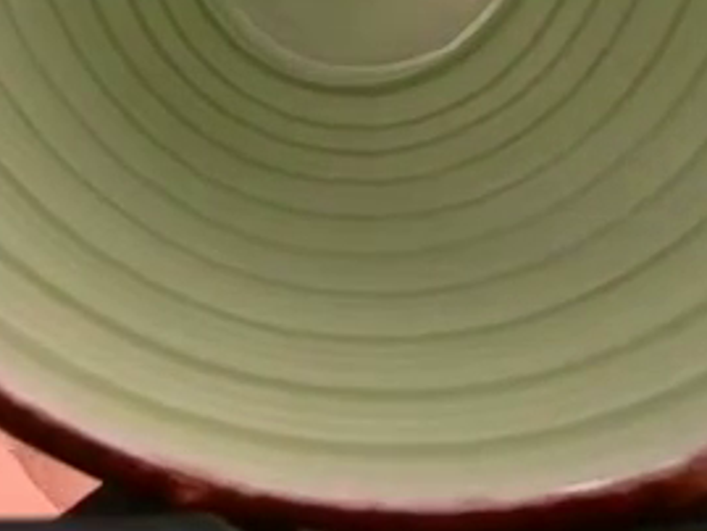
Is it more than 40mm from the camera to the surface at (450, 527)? Yes.
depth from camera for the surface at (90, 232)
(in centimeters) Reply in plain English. Relative to the camera, the surface at (90, 232) sits at a depth of 8.4cm.
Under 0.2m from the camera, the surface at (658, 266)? Yes.
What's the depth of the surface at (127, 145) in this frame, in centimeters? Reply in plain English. From the viewpoint of this photo, the surface at (127, 145) is 9.8cm away.
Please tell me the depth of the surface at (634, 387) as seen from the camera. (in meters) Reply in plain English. The surface at (634, 387) has a depth from the camera of 0.069m.
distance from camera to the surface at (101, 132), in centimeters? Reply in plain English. Measured from the camera, the surface at (101, 132) is 9.6cm away.
